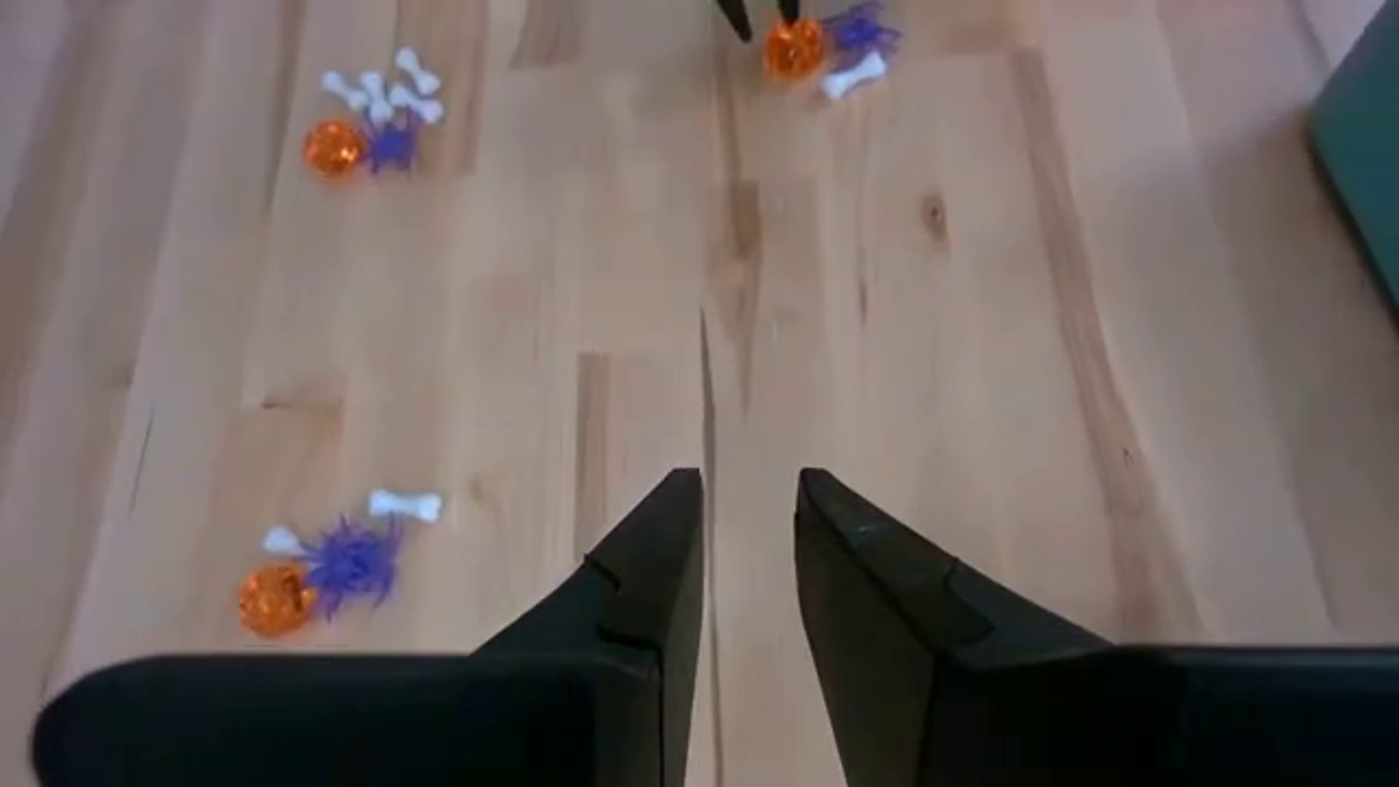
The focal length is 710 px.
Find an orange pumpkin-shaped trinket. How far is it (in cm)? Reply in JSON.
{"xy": [337, 145], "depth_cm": 28.5}
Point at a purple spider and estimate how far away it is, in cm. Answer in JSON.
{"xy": [353, 556], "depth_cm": 23.4}
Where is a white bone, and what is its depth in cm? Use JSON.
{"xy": [420, 506], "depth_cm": 23.9}
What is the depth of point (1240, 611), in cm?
20.1
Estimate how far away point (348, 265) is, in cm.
27.3
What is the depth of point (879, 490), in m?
0.224
